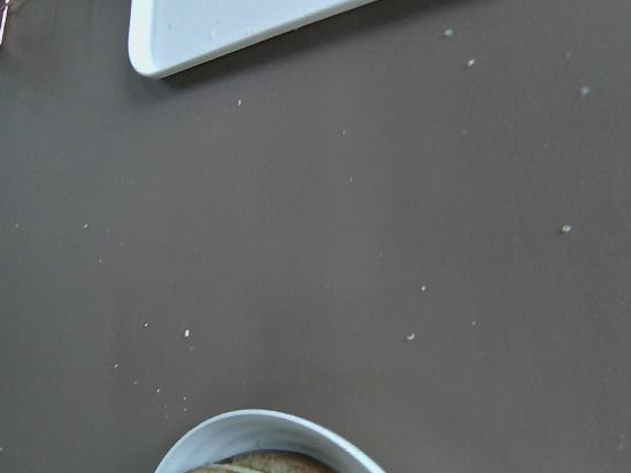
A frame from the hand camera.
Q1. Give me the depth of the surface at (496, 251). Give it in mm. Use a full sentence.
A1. Measured from the camera, the surface at (496, 251) is 225 millimeters away.

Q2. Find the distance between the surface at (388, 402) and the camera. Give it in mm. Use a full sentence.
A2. The surface at (388, 402) has a depth from the camera of 243 millimeters.

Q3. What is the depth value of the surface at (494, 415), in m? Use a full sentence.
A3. Measured from the camera, the surface at (494, 415) is 0.22 meters away.

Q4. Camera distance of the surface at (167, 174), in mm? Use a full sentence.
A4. From the lens, the surface at (167, 174) is about 355 millimeters away.

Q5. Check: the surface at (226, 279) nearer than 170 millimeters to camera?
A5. no

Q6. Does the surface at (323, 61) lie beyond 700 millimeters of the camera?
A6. no

